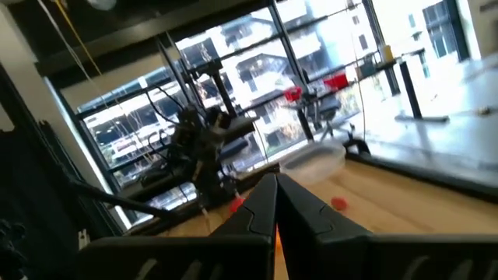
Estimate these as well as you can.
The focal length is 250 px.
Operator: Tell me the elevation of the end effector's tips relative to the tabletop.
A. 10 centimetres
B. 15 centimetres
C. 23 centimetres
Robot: C
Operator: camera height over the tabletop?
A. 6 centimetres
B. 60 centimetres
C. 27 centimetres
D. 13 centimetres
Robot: C
